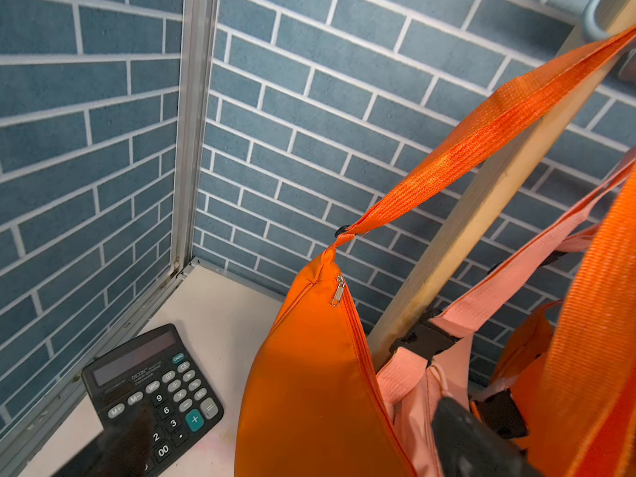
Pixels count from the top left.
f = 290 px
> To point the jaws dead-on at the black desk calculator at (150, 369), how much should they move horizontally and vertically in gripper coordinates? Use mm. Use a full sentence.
To line the gripper up with the black desk calculator at (150, 369) in its own frame, it should move 188 millimetres left and 225 millimetres down.
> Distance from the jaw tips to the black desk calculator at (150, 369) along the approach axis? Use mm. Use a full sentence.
Along the gripper's pointing direction, the black desk calculator at (150, 369) lies ahead of the fingertips by 203 millimetres.
